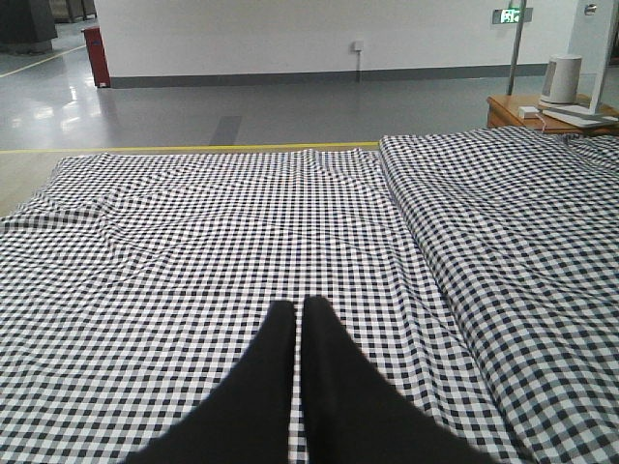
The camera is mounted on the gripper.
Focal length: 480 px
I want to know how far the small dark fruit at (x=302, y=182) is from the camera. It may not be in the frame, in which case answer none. none
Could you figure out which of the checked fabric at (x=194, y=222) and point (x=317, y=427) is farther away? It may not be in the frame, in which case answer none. The checked fabric at (x=194, y=222).
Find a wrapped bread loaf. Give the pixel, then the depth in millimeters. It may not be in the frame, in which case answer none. none
